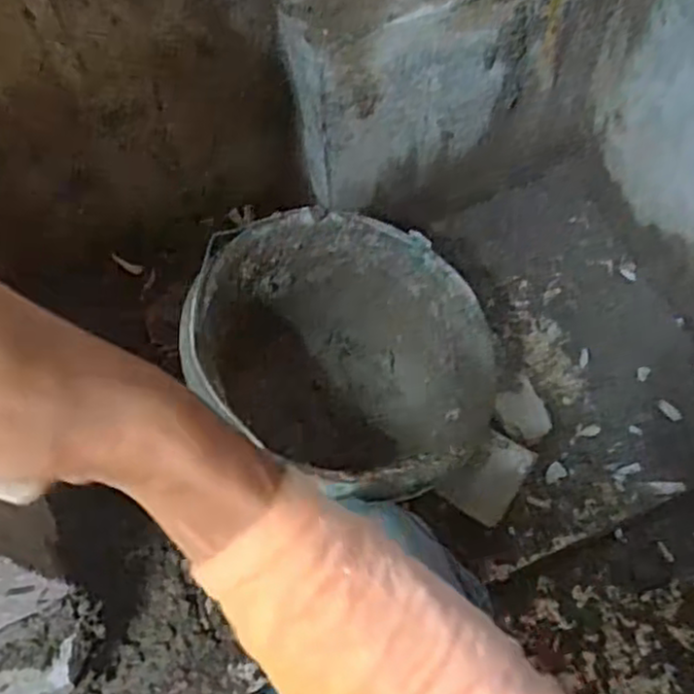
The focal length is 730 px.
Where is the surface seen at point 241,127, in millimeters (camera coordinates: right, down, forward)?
(-115, -238, 799)

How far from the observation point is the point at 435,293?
2.312 ft

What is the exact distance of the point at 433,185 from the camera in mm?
868

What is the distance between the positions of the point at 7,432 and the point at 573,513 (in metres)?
0.65

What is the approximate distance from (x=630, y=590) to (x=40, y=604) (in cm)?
56.9

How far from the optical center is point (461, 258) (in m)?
0.90

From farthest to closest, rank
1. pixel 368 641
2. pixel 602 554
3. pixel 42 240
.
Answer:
pixel 42 240 → pixel 602 554 → pixel 368 641

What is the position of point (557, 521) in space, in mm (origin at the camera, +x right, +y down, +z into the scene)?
(217, 180, 759)

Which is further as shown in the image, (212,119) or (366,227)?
(212,119)

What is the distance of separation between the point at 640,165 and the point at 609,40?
0.14 metres

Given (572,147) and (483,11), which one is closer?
(483,11)

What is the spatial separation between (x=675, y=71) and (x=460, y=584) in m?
0.53

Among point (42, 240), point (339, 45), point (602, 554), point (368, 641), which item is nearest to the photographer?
point (368, 641)

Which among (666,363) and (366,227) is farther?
(666,363)

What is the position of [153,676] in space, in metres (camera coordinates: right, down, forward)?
(-0.187, 0.318, 0.710)

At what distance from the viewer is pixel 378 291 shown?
2.449 ft

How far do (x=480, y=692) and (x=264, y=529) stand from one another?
0.371 ft

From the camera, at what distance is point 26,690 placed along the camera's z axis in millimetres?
645

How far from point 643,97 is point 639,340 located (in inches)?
10.26

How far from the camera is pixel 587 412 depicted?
80.4cm

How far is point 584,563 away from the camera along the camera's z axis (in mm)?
758

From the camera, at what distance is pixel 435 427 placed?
26.71 inches

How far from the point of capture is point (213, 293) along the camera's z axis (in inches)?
24.59
